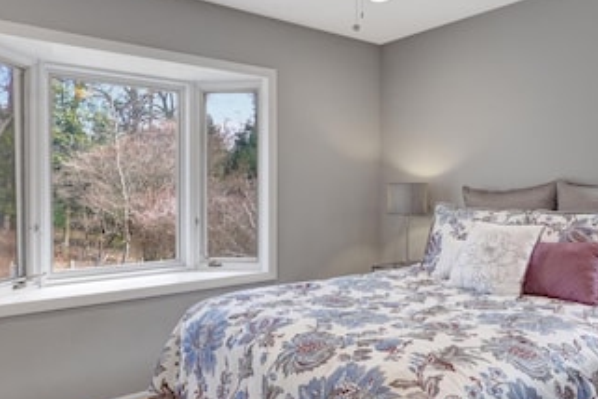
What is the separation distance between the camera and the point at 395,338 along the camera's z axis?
1.76 metres

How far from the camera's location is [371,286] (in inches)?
105

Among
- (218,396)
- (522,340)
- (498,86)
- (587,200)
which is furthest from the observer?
(498,86)

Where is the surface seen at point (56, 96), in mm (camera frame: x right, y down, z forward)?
(-1533, -666, 3454)

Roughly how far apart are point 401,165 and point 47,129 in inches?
101

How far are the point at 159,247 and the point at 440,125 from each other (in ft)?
7.46

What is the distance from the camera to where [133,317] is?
3.25 metres

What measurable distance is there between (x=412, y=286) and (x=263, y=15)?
220 cm

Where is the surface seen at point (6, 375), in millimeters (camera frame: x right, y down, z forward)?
(-1500, 911, 2835)

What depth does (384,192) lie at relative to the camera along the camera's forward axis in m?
4.43

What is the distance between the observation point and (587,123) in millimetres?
2922

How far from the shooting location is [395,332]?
1.83 meters

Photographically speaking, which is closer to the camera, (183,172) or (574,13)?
(574,13)

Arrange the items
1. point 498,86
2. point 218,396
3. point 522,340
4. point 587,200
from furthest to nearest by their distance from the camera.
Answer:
point 498,86 → point 587,200 → point 218,396 → point 522,340

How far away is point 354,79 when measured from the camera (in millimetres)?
4224

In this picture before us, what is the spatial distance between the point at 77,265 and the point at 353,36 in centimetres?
265

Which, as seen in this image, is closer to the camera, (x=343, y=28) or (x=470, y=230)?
(x=470, y=230)

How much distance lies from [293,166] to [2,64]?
75.3 inches

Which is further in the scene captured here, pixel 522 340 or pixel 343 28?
pixel 343 28

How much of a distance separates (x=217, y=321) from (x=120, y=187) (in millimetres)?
1854

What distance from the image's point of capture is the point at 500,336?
1753mm

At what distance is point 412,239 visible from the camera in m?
4.15

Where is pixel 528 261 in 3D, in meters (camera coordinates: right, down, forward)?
(1.10, 0.30, 2.39)
